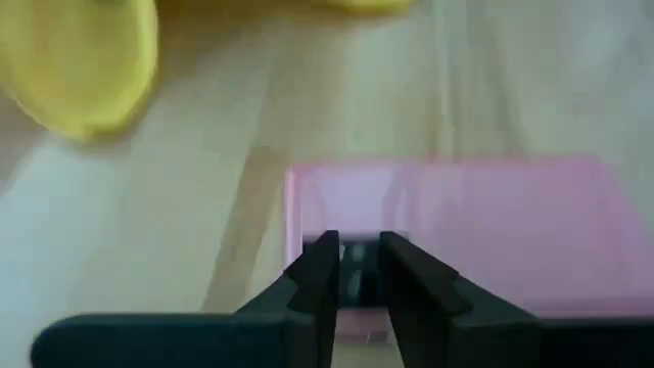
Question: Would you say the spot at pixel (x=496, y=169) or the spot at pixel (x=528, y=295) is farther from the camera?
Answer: The spot at pixel (x=496, y=169)

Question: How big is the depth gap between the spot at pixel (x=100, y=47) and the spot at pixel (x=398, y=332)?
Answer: Roughly 8.3 cm

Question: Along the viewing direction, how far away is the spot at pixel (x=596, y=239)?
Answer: Roughly 15.3 cm

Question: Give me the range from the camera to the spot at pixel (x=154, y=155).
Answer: Roughly 17.0 cm

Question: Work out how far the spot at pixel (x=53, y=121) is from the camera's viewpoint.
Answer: Roughly 15.8 cm

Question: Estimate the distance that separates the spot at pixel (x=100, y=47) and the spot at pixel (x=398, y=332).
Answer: Roughly 19.3 cm

